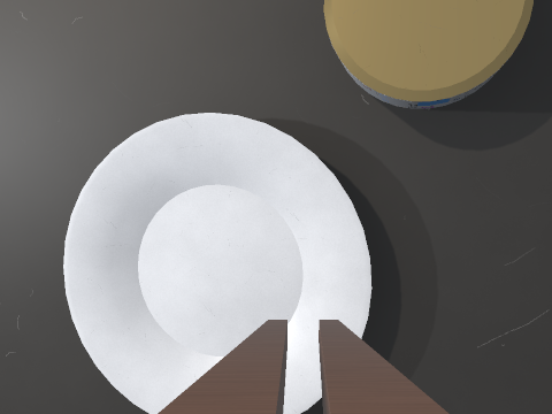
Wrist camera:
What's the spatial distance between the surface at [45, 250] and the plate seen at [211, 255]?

0.101 metres.

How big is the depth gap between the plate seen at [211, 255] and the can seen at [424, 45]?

0.063 metres.

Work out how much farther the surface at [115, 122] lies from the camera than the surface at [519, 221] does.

0.048 metres.

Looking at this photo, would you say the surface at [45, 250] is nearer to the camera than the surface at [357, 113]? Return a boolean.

False

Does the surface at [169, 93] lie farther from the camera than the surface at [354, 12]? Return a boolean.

True

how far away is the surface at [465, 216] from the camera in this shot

0.241 metres.

